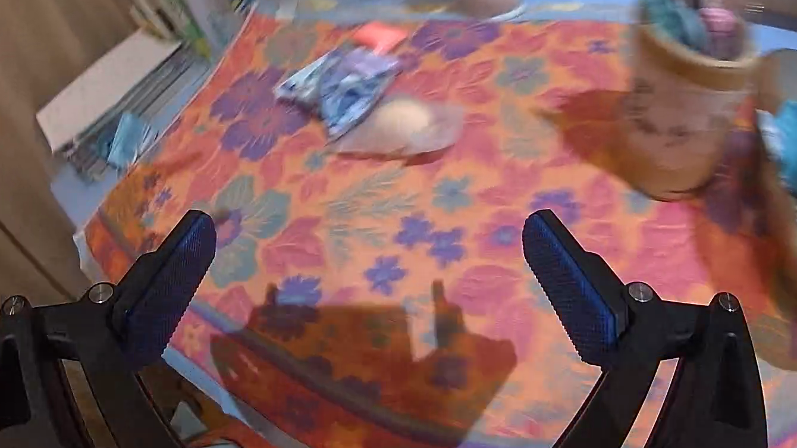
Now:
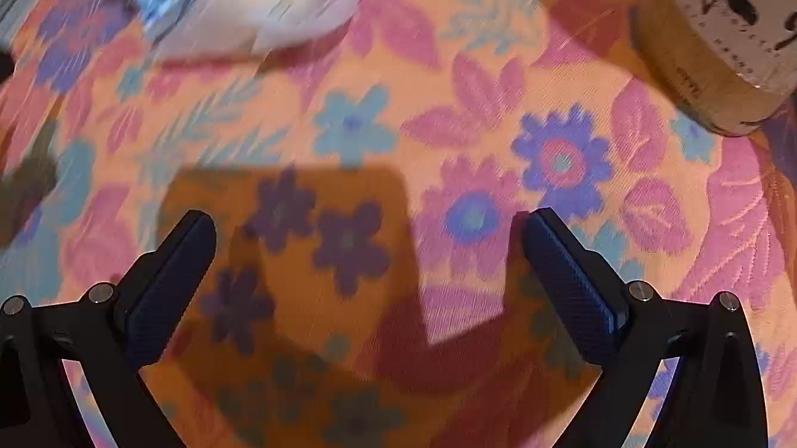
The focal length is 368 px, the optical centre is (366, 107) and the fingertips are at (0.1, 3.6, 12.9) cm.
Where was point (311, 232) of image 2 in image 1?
[428, 240]
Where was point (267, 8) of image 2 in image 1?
[412, 133]
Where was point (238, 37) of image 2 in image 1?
[394, 147]
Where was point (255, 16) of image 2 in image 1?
[405, 137]
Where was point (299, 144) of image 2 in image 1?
[425, 200]
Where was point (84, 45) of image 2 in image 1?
[268, 130]
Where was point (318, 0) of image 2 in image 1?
[438, 131]
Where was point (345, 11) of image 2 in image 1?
[452, 136]
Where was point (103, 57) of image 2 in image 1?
[289, 142]
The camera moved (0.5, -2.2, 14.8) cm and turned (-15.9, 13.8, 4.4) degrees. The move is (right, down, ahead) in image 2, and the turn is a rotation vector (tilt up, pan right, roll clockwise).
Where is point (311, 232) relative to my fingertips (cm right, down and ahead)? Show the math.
Match in image 1: (428, 240)
Lens distortion: small
Corrected for the turn = (428, 240) rotated by (15.9, -13.8, -4.4) degrees = (343, 130)
Shift in y = 130 - 232 = -102 px
Pixels from centre = 130 - 107 = 23 px
Depth = (focal length * move down - pixels from centre * move ahead) / shift = (368 * (-2.2) - 23 * 14.8) / (-102) = (-809.6 - 340.4) / (-102) = -1150 / (-102) = 11.3 cm
Right of the camera ~ -1.8 cm
Down from the camera ~ 4.0 cm
Offset = (right, down, depth) - fingertips = (-1.8, 4.0, 11.3) - (0.1, 3.6, 12.9) = (-1.9, 0.4, -1.6) cm
Between the fingers? yes
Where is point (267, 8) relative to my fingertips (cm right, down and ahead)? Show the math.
Match in image 1: (412, 133)
Lens distortion: too large to triangulate
Depth by eye ~ 13.6 cm
Right of the camera ~ -3.9 cm
Down from the camera ~ -3.9 cm
Offset = (right, down, depth) - fingertips = (-3.9, -3.9, 13.6) - (0.1, 3.6, 12.9) = (-4.0, -7.5, 0.7) cm
Between the fingers? no
